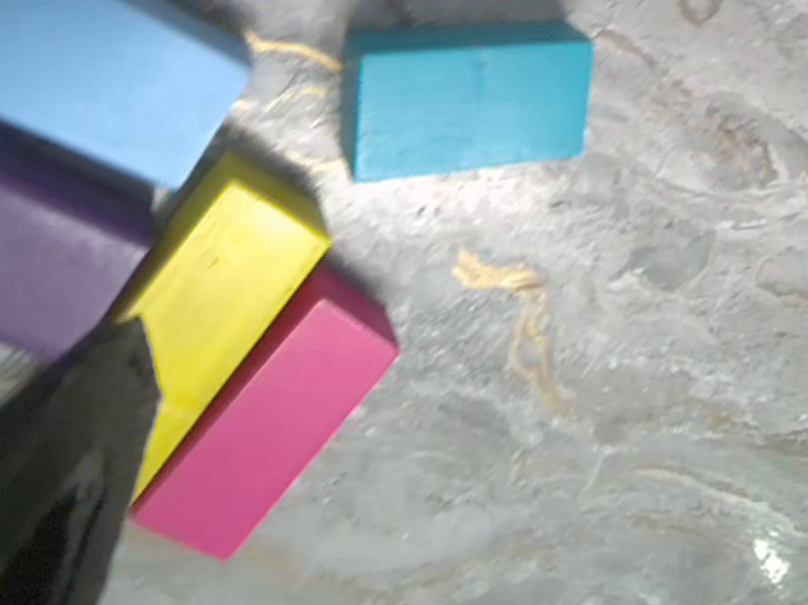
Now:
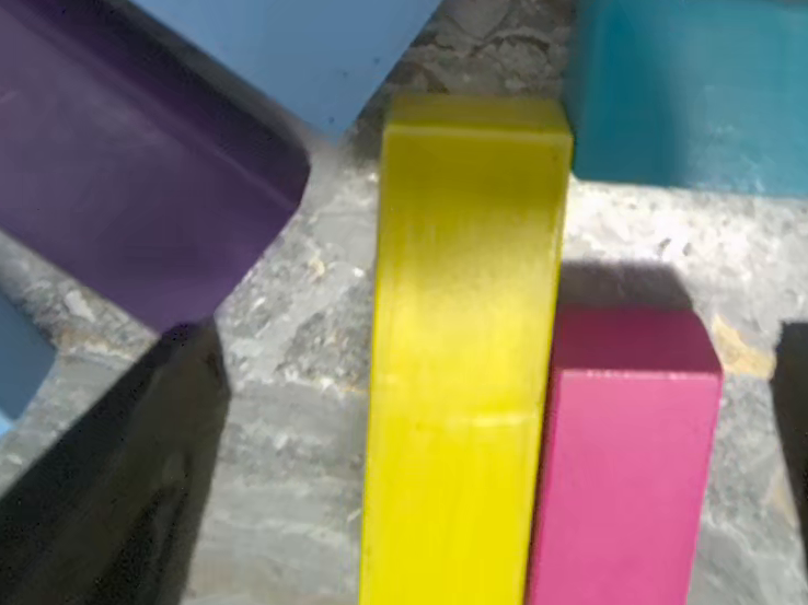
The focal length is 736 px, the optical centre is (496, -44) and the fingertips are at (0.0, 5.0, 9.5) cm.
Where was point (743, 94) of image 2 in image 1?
[458, 107]
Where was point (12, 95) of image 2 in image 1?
out of view
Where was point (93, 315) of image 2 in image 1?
out of view
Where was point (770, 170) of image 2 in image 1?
[481, 151]
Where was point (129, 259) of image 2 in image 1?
[20, 307]
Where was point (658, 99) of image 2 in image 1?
[404, 119]
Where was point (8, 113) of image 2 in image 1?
out of view
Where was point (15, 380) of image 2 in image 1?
out of view
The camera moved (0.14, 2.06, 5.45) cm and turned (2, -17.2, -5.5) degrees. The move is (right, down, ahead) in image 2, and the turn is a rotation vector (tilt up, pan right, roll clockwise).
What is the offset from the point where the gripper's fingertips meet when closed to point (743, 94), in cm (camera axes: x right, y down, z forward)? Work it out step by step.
Match in image 1: (458, 107)
Lens distortion: small
With the camera's turn undone = (458, 107) rotated by (-2, 17.2, 5.5) degrees = (667, 145)
Disparity in x = 667 − 743 = -76 px
Pixels from centre = 667 − 496 = 171 px
Depth = (focal length × move right − pixels from centre × move ahead) ÷ disparity = (736 × 0.14 − 171 × 5.45) ÷ (-76) = (103.04 − 931.95) ÷ (-76) = -828.91 ÷ (-76) = 10.9 cm
Right of the camera = (x − centre x) × depth ÷ focal length = (743 − 496) × 10.9 ÷ 736 = 3.7 cm
Down from the camera = (y − centre y) × depth ÷ focal length = (94 − (-44)) × 10.9 ÷ 736 = 2.0 cm
Offset = (right, down, depth) − fingertips = (3.7, 2.0, 10.9) − (0.0, 5.0, 9.5) = (3.7, -3.0, 1.4) cm
If I closed now, would that point be between the fingertips? no
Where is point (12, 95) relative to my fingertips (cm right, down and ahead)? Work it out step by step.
Match in image 1: out of view, so can't triangulate
Estimated depth ≈ 10.0 cm
Right of the camera = (x − centre x) × depth ÷ focal length = (12 − 496) × 10.0 ÷ 736 = -6.6 cm
Down from the camera = (y − centre y) × depth ÷ focal length = (95 − (-44)) × 10.0 ÷ 736 = 1.9 cm
Offset = (right, down, depth) − fingertips = (-6.6, 1.9, 10.0) − (0.0, 5.0, 9.5) = (-6.6, -3.1, 0.5) cm
If I closed now, would that point be between the fingertips? no
